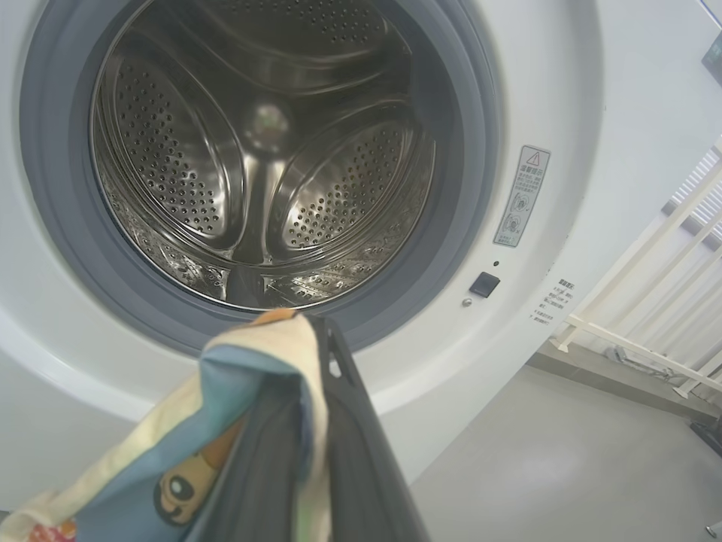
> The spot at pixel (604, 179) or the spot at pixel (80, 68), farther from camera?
The spot at pixel (604, 179)
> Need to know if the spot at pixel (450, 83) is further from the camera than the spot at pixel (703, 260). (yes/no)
No
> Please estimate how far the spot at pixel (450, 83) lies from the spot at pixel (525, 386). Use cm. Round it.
Approx. 138 cm
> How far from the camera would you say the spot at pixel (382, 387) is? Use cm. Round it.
Approx. 38 cm
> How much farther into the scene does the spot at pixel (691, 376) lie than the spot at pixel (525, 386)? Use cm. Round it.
Approx. 62 cm
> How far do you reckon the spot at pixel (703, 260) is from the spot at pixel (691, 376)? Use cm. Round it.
Approx. 75 cm
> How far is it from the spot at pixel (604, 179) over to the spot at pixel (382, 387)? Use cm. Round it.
Approx. 27 cm
